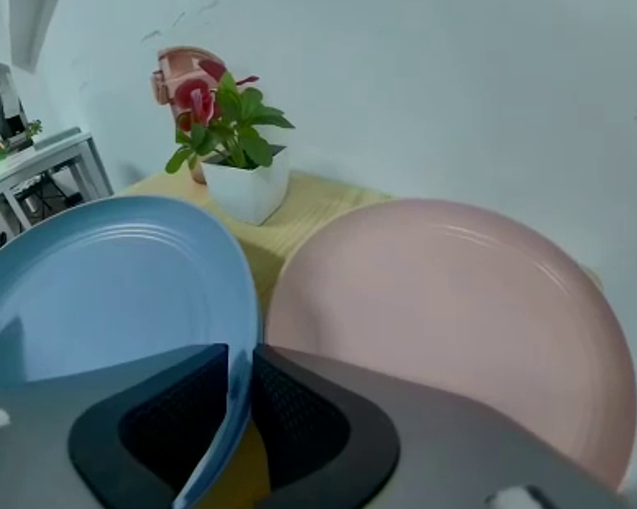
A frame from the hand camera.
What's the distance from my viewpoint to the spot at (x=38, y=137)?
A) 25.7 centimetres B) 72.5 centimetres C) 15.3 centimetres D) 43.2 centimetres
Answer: B
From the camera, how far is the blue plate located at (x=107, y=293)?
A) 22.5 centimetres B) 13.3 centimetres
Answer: B
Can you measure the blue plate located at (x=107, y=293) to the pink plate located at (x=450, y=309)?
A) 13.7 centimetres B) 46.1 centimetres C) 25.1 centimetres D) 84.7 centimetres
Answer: C
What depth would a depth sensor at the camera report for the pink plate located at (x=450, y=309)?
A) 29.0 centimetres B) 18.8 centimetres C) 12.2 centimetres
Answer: B
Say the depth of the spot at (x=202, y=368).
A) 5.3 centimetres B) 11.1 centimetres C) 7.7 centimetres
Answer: C
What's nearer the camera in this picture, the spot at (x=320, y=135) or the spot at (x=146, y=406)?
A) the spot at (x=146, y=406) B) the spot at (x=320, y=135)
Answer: A
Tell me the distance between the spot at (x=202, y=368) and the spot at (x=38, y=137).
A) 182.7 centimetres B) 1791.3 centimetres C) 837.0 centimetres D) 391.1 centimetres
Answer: A
